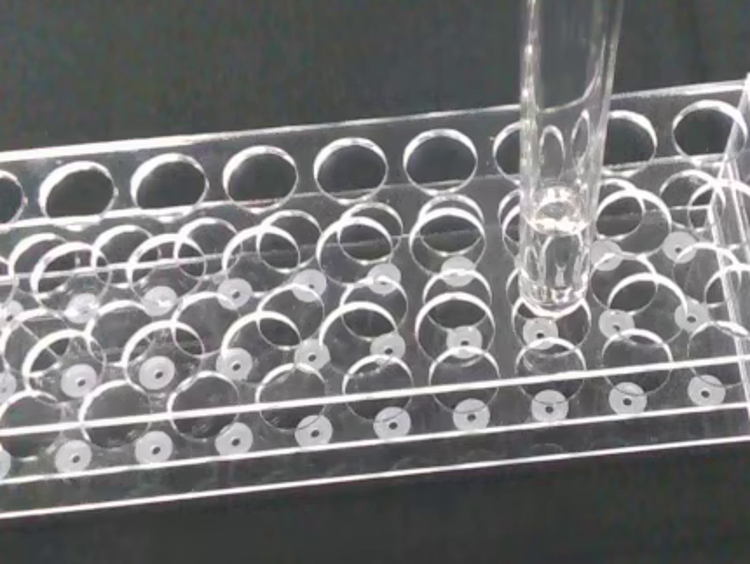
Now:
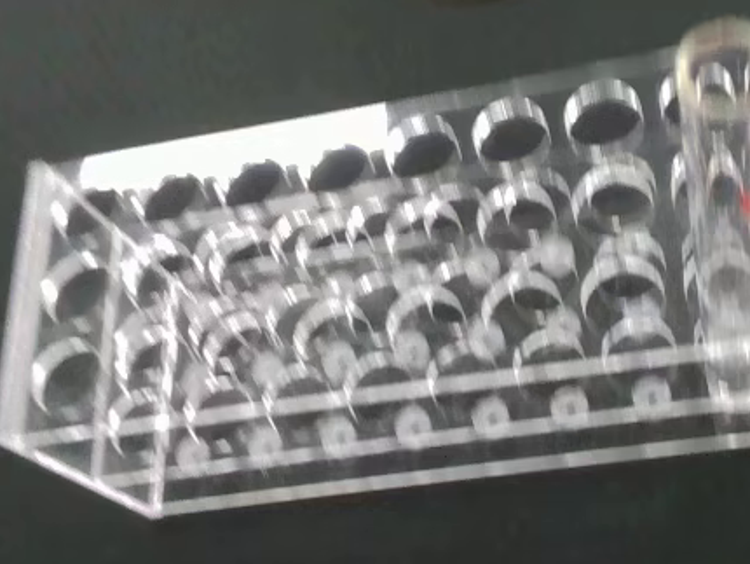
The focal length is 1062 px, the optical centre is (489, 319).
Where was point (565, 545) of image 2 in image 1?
[383, 558]
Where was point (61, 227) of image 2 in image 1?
out of view
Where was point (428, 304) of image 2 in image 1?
[256, 322]
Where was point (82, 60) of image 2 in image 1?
out of view
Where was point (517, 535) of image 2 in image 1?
[335, 548]
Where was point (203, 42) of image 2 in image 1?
[16, 33]
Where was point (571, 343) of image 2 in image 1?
[399, 364]
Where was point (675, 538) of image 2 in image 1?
[488, 551]
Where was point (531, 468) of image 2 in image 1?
[351, 483]
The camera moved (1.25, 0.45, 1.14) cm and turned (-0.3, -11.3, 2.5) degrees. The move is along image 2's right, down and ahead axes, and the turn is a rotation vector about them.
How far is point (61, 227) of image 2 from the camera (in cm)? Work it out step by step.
Same point in image 1: out of view, so can't triangulate
Depth by eye ≈ 30.3 cm
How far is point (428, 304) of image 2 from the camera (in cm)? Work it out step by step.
Same point in image 1: (256, 322)
Lens distortion: small
Corrected for the turn = (256, 322) rotated by (0.3, 11.3, -2.5) degrees = (469, 322)
Disparity in x = 469 - 428 = 41 px
Pixels from centre = 469 - 489 = -20 px
Depth = (focal length × move right - pixels from centre × move ahead) / disparity = (1062 × 1.25 - (-20) × 1.14) / 41 = (1327.5 - (-22.8)) / 41 = 1350.3 / 41 = 32.9 cm
